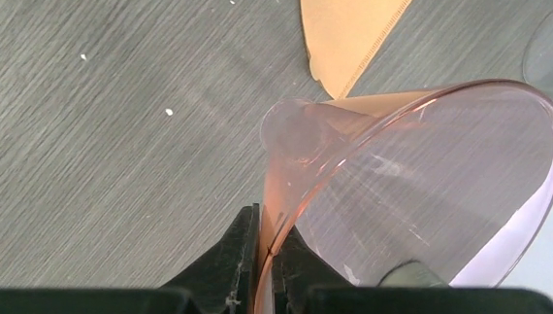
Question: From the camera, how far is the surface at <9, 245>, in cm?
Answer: 26.4 centimeters

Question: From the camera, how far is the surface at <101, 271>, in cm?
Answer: 30.8 centimeters

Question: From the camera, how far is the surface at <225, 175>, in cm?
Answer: 32.5 centimeters

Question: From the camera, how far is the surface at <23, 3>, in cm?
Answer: 21.1 centimeters

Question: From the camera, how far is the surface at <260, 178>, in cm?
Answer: 34.5 centimeters

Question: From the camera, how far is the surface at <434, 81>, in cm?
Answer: 39.7 centimeters

